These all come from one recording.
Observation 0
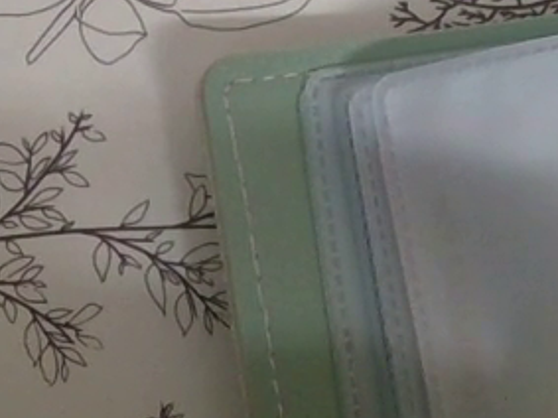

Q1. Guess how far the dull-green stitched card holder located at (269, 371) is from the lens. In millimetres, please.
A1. 100 millimetres

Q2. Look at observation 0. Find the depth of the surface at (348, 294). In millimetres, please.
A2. 101 millimetres

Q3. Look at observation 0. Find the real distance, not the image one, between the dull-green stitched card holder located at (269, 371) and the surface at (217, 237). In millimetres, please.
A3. 19 millimetres

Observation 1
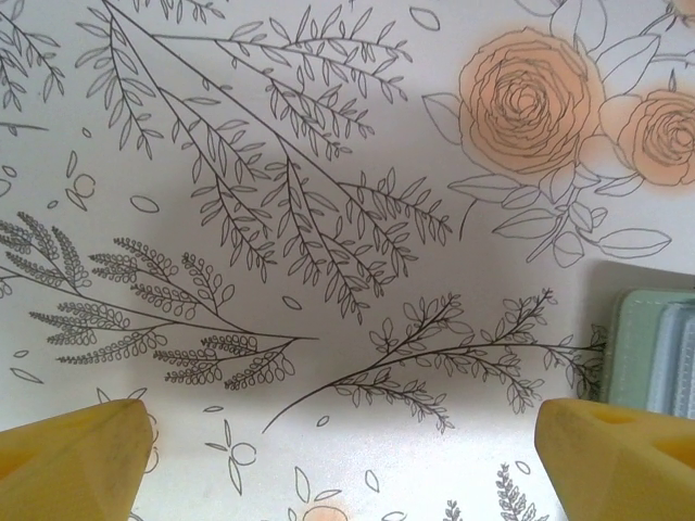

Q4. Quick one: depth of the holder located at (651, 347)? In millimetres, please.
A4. 119 millimetres

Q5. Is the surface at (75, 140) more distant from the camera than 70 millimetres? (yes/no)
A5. yes

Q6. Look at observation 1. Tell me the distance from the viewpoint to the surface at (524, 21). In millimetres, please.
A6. 114 millimetres

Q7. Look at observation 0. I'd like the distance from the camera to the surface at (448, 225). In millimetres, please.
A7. 101 millimetres

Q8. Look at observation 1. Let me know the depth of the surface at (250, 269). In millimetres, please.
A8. 115 millimetres

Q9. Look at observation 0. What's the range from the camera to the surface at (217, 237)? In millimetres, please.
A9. 102 millimetres

